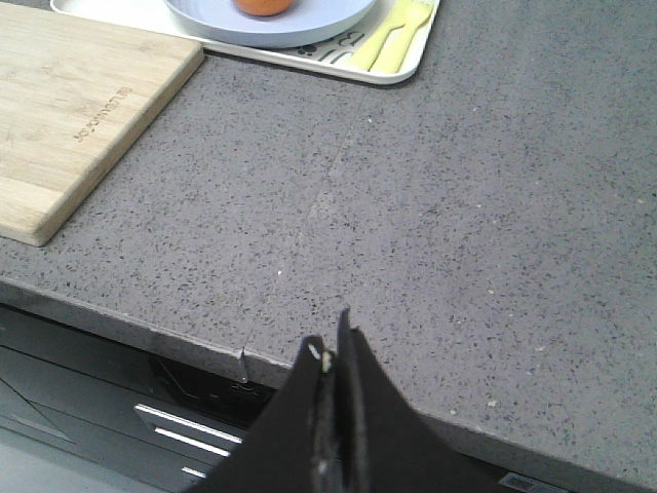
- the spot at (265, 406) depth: 0.40 m
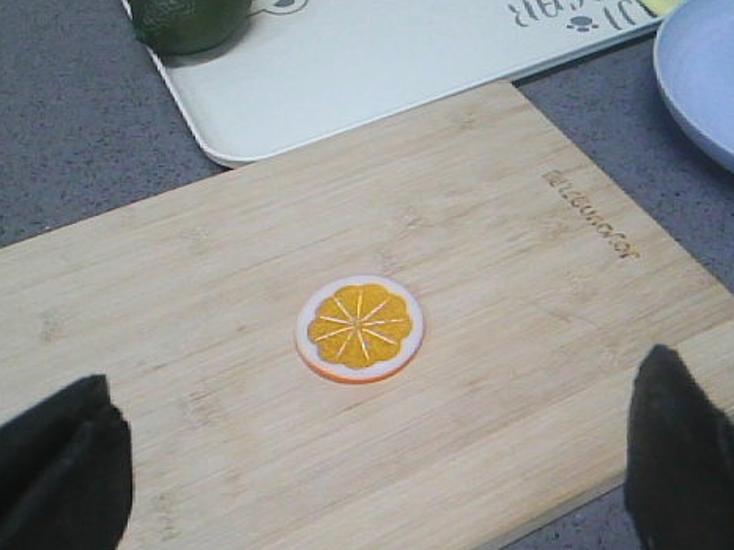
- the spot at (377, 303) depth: 0.35 m
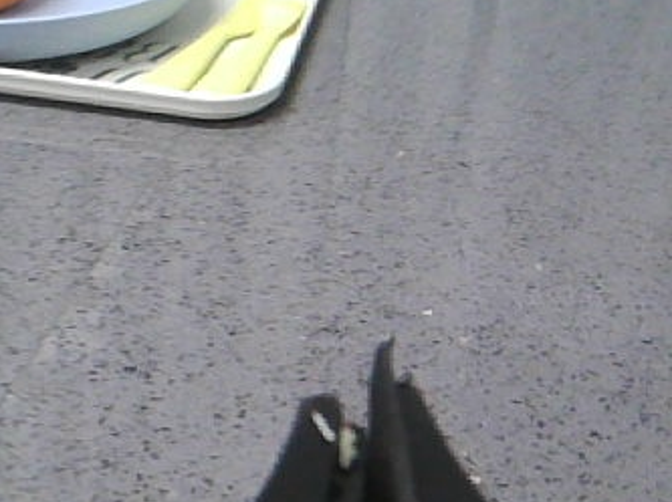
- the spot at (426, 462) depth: 0.09 m
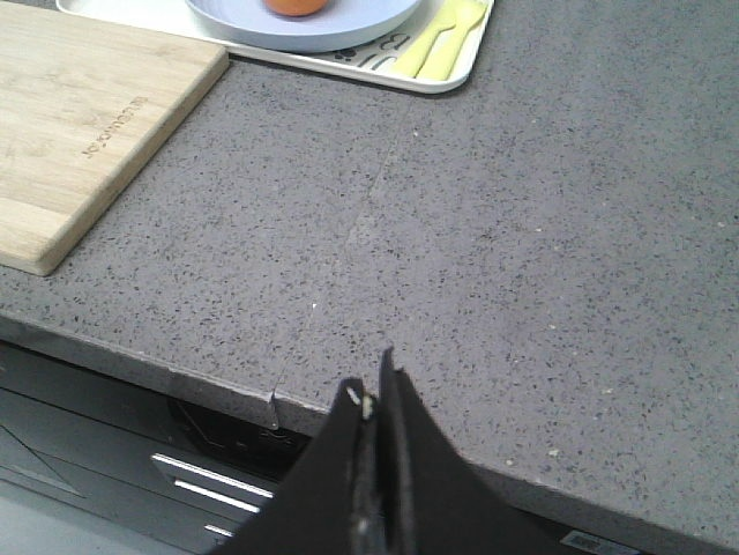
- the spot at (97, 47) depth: 0.46 m
